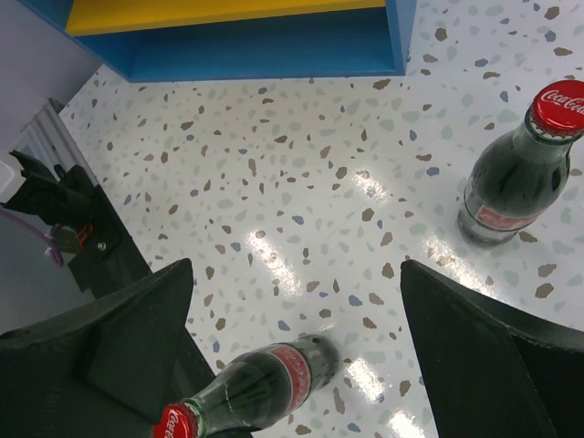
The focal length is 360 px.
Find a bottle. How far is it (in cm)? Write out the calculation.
Location: (517, 178)
Edge pixels: (501, 136), (560, 192)
Size in the image = √((560 − 501)² + (192 − 136)²) = 81 px
Actual size ≈ 5.6 cm
Depth = focal length × actual size ÷ size in the image = 360 × 5.6 ÷ 81 = 24.9 cm
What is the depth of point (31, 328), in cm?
7.9
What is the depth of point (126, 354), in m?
0.09
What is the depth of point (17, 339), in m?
0.07
